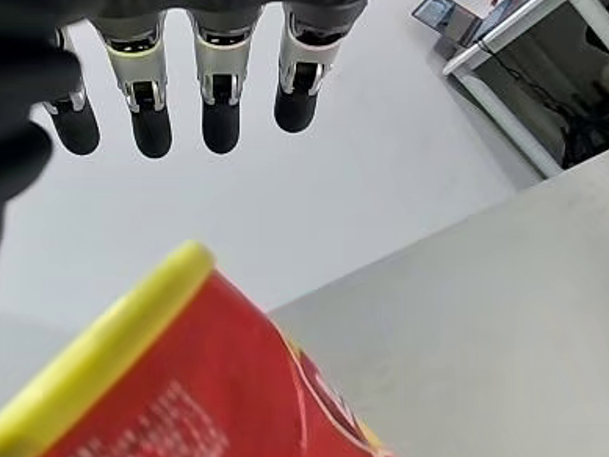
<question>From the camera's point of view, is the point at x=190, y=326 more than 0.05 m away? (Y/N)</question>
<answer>Y</answer>
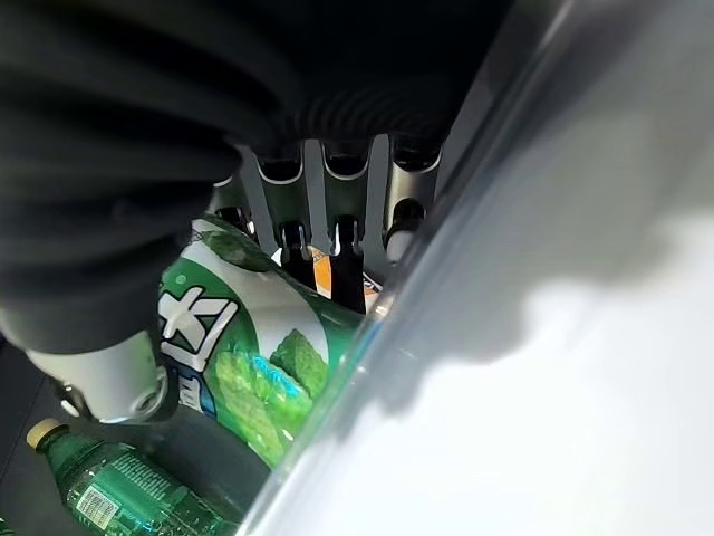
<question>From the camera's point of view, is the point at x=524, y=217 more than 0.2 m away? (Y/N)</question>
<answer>N</answer>
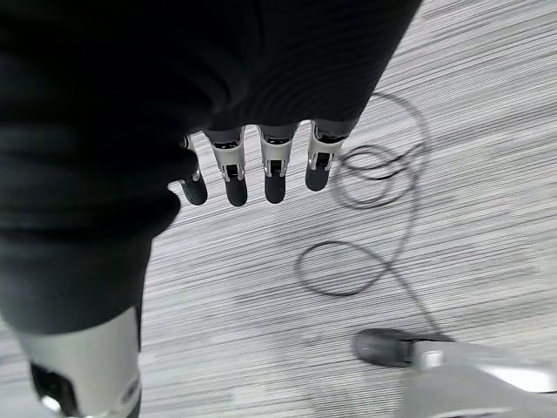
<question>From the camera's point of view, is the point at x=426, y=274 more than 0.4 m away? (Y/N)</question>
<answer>Y</answer>
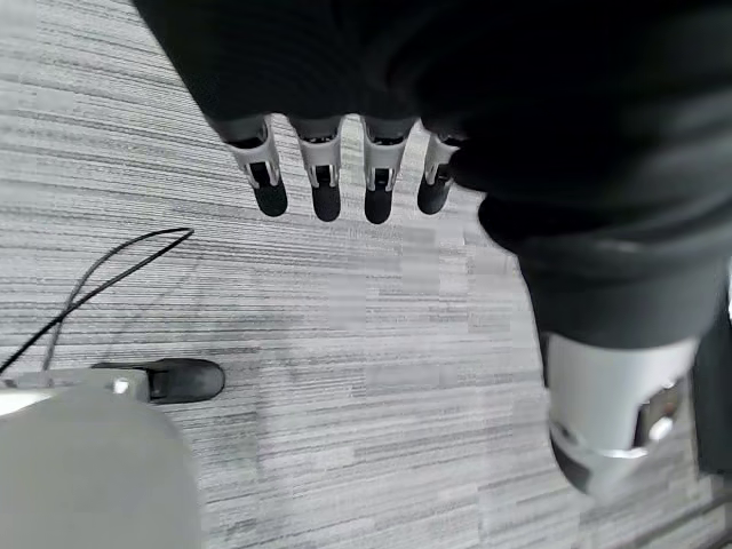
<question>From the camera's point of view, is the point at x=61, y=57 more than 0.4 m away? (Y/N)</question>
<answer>Y</answer>
